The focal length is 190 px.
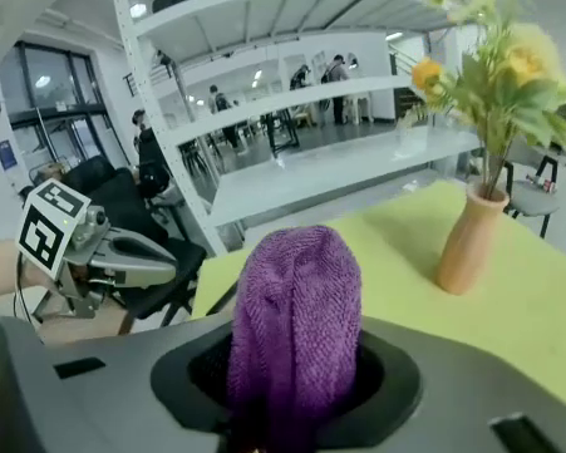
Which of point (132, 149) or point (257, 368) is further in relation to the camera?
point (132, 149)

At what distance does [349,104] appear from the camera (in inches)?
132.76

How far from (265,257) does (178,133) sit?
2.326 feet

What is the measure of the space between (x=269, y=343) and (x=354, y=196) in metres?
1.619

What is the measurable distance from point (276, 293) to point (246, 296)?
1.2cm

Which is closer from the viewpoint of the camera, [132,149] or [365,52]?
[365,52]

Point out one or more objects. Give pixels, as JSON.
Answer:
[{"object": "purple cloth", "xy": [295, 334]}]

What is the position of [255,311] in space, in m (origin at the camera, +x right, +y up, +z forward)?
(-0.011, -0.033, 0.069)

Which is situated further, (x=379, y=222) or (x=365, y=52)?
(x=365, y=52)

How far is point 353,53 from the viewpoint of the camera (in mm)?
2895

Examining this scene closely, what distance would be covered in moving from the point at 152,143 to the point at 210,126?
1.984 meters

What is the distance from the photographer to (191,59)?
82.2 cm

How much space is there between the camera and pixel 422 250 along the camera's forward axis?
10.55 inches

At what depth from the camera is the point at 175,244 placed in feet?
3.785

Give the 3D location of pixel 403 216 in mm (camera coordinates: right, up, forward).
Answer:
(244, 18, 345)

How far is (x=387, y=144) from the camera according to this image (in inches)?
41.74

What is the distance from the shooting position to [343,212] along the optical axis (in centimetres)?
141.2

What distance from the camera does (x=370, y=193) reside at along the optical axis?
1510 mm
